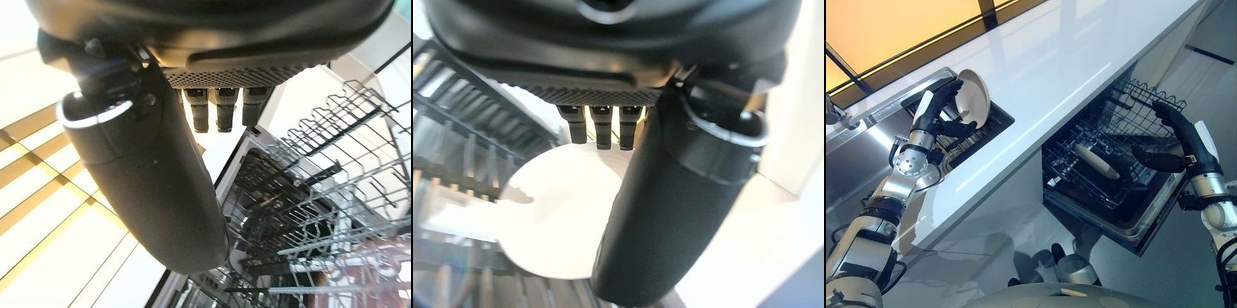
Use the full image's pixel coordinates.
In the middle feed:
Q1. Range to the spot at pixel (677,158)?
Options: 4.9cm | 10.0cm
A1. 4.9cm

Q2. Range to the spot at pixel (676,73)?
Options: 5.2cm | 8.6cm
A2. 5.2cm

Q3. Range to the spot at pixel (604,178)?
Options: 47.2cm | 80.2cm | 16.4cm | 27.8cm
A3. 27.8cm

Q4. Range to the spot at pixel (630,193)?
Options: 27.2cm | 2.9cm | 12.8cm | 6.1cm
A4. 6.1cm

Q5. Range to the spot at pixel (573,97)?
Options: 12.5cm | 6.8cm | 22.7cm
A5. 6.8cm

